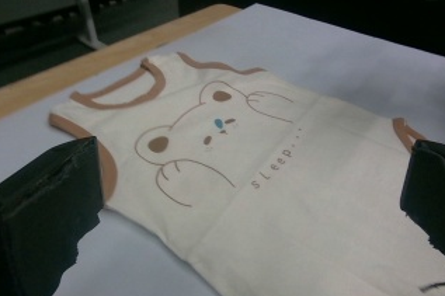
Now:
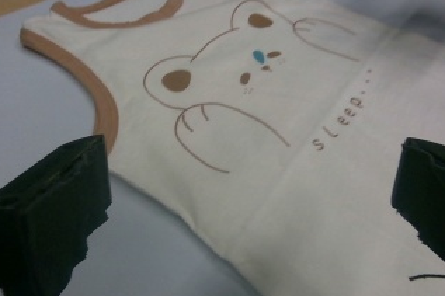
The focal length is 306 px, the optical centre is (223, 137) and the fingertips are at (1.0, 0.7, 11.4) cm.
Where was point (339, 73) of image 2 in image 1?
[276, 132]
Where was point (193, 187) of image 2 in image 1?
[167, 217]
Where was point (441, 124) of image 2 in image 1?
[348, 165]
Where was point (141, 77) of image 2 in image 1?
[133, 143]
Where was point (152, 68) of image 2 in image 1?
[141, 136]
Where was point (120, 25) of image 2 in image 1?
[119, 106]
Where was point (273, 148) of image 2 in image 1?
[223, 188]
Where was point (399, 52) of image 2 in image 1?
[324, 114]
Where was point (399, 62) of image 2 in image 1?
[323, 121]
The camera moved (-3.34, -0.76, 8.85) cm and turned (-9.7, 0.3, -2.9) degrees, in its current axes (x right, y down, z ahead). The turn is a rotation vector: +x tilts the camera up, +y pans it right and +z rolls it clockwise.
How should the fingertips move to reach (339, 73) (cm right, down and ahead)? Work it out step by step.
Same point in image 1: (276, 132)
Lens distortion: small
Corrected for the turn = (276, 132) rotated by (9.7, -0.3, 2.9) degrees = (277, 82)
Parallax in x = 277 − 339 = -62 px
Pixels from centre = 277 − 223 = 54 px
Depth = (focal length × move right − pixels from centre × move ahead) ÷ parallax = (306 × (-3.34) − 54 × 8.85) ÷ (-62) = (-1022.04 − 477.9) ÷ (-62) = -1499.94 ÷ (-62) = 24.2 cm
Right of the camera = (x − centre x) × depth ÷ focal length = (339 − 223) × 24.2 ÷ 306 = 9.2 cm
Down from the camera = (y − centre y) × depth ÷ focal length = (73 − 137) × 24.2 ÷ 306 = -5.1 cm
From the fingertips = (right, down, depth) − fingertips = (9.2, -5.1, 24.2) − (1.0, 0.7, 11.4) = (8.2, -5.8, 12.8) cm
Between the fingers? no
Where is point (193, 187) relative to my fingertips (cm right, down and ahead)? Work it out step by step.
Same point in image 1: (167, 217)
Lens distortion: small
Corrected for the turn = (167, 217) rotated by (9.7, -0.3, 2.9) degrees = (164, 161)
Parallax in x = 164 − 193 = -29 px
Pixels from centre = 164 − 223 = -59 px
Depth = (focal length × move right − pixels from centre × move ahead) ÷ parallax = (306 × (-3.34) − (-59) × 8.85) ÷ (-29) = (-1022.04 − (-522.15)) ÷ (-29) = -499.89 ÷ (-29) = 17.2 cm
Right of the camera = (x − centre x) × depth ÷ focal length = (193 − 223) × 17.2 ÷ 306 = -1.7 cm
Down from the camera = (y − centre y) × depth ÷ focal length = (187 − 137) × 17.2 ÷ 306 = 2.8 cm
From the fingertips = (right, down, depth) − fingertips = (-1.7, 2.8, 17.2) − (1.0, 0.7, 11.4) = (-2.7, 2.1, 5.8) cm
Between the fingers? no
